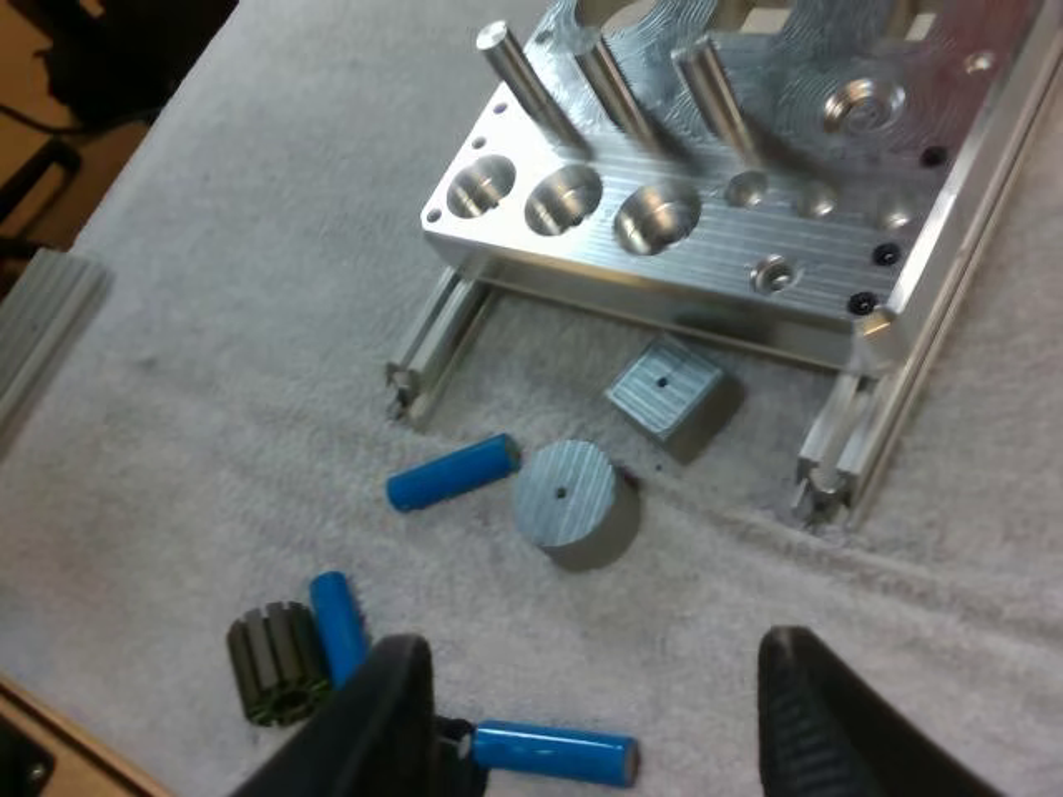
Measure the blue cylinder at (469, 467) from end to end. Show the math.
Actual span ≈ 6.7 cm
Endpoints: (390, 498), (517, 450)
Span in pixels = √((517 - 390)² + (498 - 450)²) = 136 px
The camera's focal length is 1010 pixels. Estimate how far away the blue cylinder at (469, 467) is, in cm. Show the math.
Distance = focal length × actual span / span in pixels = 1010 × 6.7 / 136 = 49.8 cm
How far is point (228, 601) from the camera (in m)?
0.52
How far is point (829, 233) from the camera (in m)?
0.39
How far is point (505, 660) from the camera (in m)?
0.43
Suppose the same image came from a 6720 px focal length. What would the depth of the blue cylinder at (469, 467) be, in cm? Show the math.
Distance = focal length × actual span / span in pixels = 6720 × 6.7 / 136 = 331.1 cm
